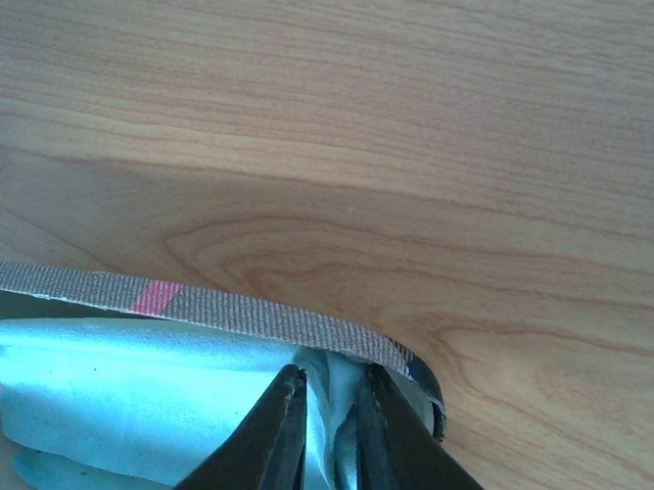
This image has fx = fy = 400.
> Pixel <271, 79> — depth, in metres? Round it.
0.14 metres or so.
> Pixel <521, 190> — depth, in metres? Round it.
0.12 metres or so.
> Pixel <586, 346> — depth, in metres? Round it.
0.12 metres or so.
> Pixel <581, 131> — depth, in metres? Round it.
0.12 metres or so.
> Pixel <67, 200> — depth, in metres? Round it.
0.16 metres or so.
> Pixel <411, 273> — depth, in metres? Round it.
0.13 metres or so.
